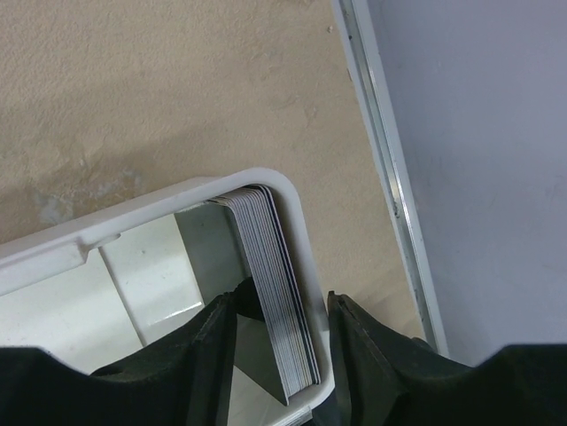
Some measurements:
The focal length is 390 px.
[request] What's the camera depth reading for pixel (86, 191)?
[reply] around 0.160 meters
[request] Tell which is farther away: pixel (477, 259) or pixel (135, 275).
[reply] pixel (477, 259)
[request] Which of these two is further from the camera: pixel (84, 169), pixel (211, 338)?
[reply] pixel (84, 169)
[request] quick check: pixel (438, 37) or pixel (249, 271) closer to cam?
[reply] pixel (249, 271)
